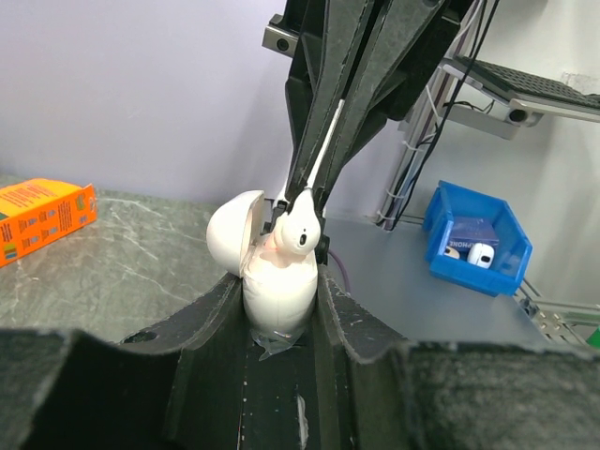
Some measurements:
[request] Check whether the white earbud located at (300, 232) lies at a greater depth than the point at (69, 46).
[reply] no
[request] how far apart the white charging case located at (278, 290) and the white earbud located at (300, 232)
Roughly is fine.
[reply] 19mm
[request] Could you estimate how far the white charging case located at (278, 290) is from the camera? Roughly is fine.
[reply] 107mm
[request] What is the depth value of the point at (484, 395)? Roughly is fine.
[reply] 32mm
[request] the depth at the point at (29, 52)? Roughly is fine.
[reply] 608mm
